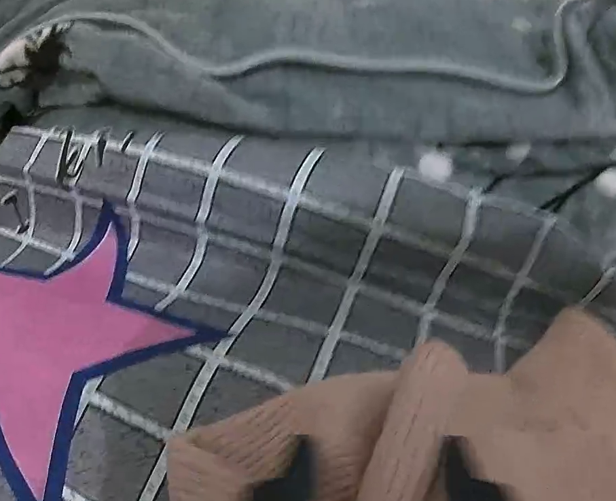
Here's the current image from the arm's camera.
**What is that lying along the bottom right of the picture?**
It is a pinkish-beige piece of ribbed, knitted-looking fabric.

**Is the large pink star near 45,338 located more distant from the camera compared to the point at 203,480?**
Yep

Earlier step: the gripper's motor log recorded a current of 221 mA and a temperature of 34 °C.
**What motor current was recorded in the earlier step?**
The recorded motor current was 221 mA.

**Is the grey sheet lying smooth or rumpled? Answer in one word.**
Rumpled

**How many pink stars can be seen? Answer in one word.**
One

